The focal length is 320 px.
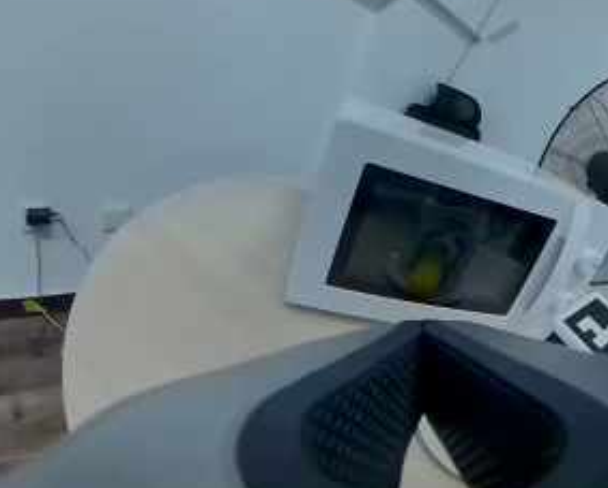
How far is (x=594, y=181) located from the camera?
2.550ft

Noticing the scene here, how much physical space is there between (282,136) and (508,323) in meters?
1.08

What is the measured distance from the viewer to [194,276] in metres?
0.45

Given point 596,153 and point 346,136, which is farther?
point 596,153

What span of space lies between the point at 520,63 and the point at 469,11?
39.7cm

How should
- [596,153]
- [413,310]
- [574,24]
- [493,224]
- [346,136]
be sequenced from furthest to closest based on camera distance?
[574,24], [596,153], [413,310], [493,224], [346,136]

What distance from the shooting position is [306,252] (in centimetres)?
39.2

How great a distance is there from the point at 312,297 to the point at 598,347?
1.037 ft

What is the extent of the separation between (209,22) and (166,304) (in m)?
0.89

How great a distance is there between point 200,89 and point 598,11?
1811 millimetres

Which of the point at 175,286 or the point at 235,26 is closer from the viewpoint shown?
the point at 175,286

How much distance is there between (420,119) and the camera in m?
1.35

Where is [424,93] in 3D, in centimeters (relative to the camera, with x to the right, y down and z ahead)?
(56.6, -73.5, 139.4)

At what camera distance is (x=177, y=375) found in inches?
12.82

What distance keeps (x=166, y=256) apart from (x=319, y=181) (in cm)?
25.2

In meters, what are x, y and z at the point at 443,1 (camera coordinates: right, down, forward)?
(0.548, -1.042, 1.048)

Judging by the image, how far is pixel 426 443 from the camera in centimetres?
29.7

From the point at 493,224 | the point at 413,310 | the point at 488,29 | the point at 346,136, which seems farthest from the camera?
the point at 488,29

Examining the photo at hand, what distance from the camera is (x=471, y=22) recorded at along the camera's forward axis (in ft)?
3.96

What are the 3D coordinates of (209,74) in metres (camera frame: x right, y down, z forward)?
(-0.332, -0.526, 0.986)

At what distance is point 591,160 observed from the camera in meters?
0.76

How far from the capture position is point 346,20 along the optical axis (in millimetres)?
1073

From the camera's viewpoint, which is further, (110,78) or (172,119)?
(172,119)
